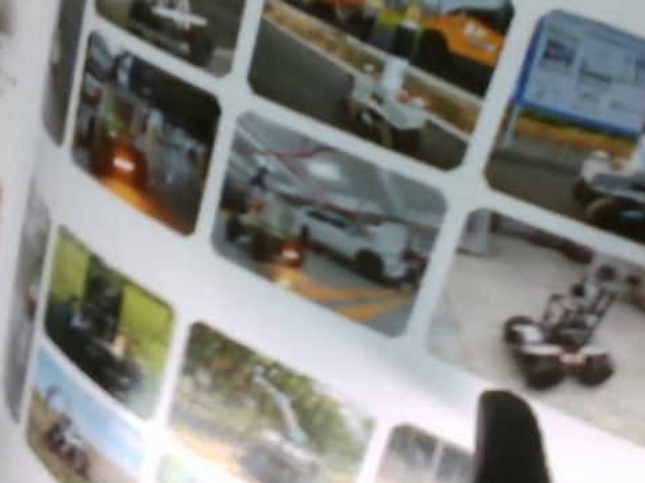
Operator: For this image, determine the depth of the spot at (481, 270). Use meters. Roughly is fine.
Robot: around 0.13 meters
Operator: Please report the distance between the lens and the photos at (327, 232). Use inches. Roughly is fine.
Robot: around 5 inches
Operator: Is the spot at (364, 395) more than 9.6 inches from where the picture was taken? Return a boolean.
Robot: false
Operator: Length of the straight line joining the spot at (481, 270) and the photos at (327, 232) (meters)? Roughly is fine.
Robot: around 0.03 meters
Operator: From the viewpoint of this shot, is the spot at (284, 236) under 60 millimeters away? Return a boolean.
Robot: false
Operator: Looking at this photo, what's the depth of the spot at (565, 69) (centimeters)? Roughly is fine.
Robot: around 11 centimeters
